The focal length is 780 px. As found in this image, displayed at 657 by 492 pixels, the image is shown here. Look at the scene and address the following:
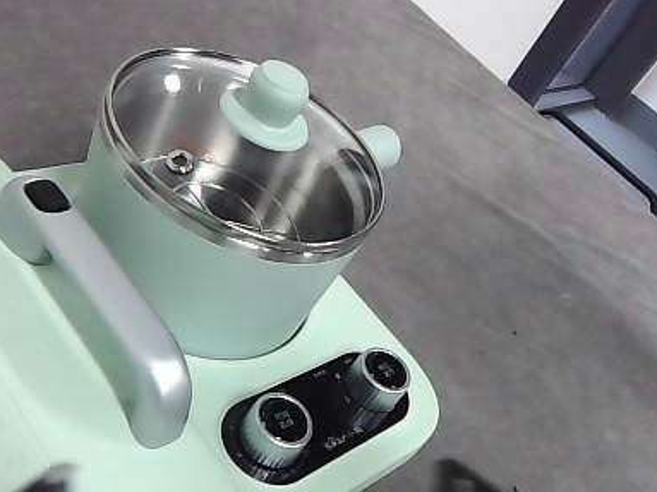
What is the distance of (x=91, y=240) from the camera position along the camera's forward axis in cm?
33.6

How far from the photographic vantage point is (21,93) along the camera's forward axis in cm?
58.9

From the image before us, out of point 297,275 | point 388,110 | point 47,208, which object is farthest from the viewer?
point 388,110

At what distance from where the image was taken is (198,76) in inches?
16.90

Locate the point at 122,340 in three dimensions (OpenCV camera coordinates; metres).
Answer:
(-0.084, 0.039, 0.312)

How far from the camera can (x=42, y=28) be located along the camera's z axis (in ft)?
2.178

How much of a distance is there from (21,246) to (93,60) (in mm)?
354

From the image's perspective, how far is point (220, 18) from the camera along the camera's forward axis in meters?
0.825

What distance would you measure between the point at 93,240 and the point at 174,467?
4.13 inches

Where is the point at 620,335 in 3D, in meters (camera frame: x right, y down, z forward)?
(0.260, 0.081, 0.725)

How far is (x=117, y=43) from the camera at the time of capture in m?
0.700

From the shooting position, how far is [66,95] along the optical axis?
0.612 m

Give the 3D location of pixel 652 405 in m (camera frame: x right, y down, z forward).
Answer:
(0.267, 0.133, 0.669)

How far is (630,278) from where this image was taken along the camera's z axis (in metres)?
0.812

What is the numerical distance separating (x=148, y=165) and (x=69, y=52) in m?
0.334

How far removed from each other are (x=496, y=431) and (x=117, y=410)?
0.323 m

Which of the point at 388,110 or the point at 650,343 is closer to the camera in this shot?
the point at 650,343

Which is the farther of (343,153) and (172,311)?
(343,153)

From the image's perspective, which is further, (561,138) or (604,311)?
(561,138)

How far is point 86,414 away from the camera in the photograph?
0.315 metres

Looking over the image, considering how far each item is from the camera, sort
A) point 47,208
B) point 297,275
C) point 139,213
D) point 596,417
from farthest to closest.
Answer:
point 596,417, point 297,275, point 139,213, point 47,208

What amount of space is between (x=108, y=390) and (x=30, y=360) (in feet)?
0.117

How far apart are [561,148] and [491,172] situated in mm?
165
